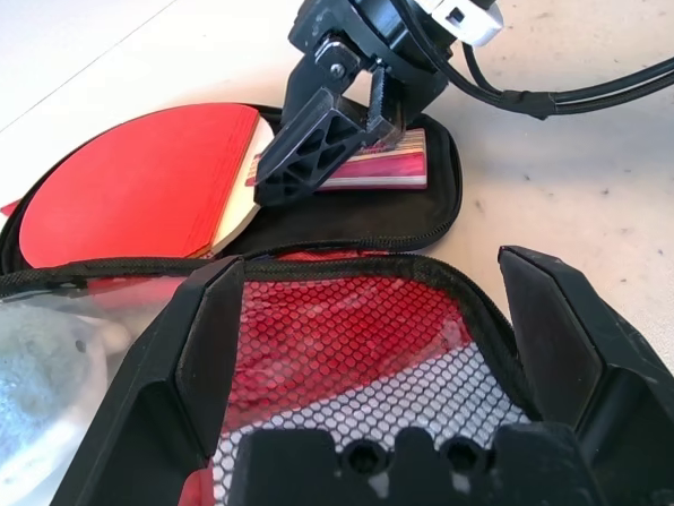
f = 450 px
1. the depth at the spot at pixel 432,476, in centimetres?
5.7 cm
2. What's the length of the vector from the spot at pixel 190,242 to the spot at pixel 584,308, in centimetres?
16.3 cm
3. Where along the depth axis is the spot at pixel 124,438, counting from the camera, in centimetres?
6.8 cm
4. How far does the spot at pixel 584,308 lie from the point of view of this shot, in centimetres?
8.4 cm
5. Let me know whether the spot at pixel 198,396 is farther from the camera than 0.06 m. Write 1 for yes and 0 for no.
1
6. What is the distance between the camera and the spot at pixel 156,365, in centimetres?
7.8 cm
